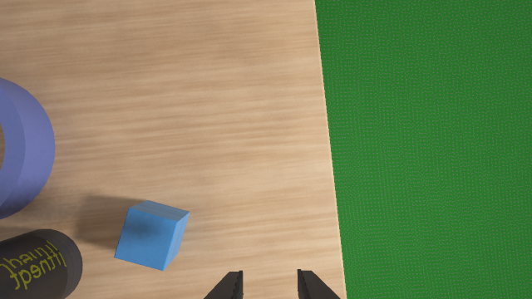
Please report the distance between the fingertips and the block @ (151, 234). Reply in plain English.
=> Something like 84mm.
In gripper-forward terms, how far away is point (65, 205) from the tips? Reply in plain English.
=> Something like 77mm.
does the tool need to go right to center on point (65, 205)
Answer yes or no.
=> no
To center the gripper's aim on point (65, 205), which vertical direction in the camera picture? Reply in plain English.
=> The gripper should go up.
